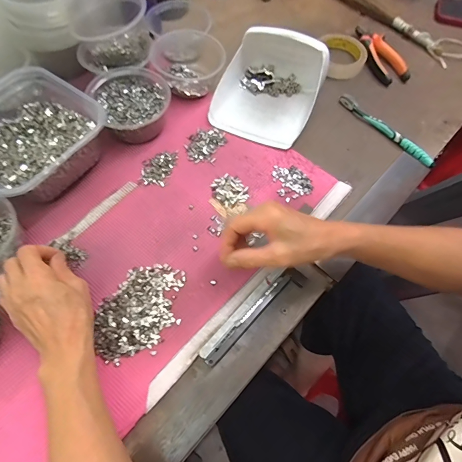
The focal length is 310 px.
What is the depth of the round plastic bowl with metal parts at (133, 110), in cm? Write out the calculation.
Edge pixels: (85, 92), (171, 92)
True size parallel to the image plane ≈ 13.1 cm
Size in the image = 171 - 85 = 86 px
Depth = focal length × true size / size in the image = 310 × 13.1 / 86 = 47.2 cm
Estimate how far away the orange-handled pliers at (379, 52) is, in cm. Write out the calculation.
Edge pixels: (358, 25), (404, 82)
True size parallel to the image plane ≈ 13.7 cm
Size in the image = √((404 - 358)² + (82 - 25)²) = 73 px
Depth = focal length × true size / size in the image = 310 × 13.7 / 73 = 58.2 cm
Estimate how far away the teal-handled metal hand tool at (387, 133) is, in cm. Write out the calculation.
Edge pixels: (340, 96), (434, 165)
True size parallel to the image plane ≈ 19.0 cm
Size in the image = √((434 - 340)² + (165 - 96)²) = 117 px
Depth = focal length × true size / size in the image = 310 × 19.0 / 117 = 50.3 cm
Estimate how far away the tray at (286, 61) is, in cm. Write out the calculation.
Edge pixels: (292, 30), (248, 140)
True size parallel to the image plane ≈ 18.6 cm
Size in the image = √((292 - 248)² + (140 - 30)²) = 118 px
Depth = focal length × true size / size in the image = 310 × 18.6 / 118 = 48.9 cm
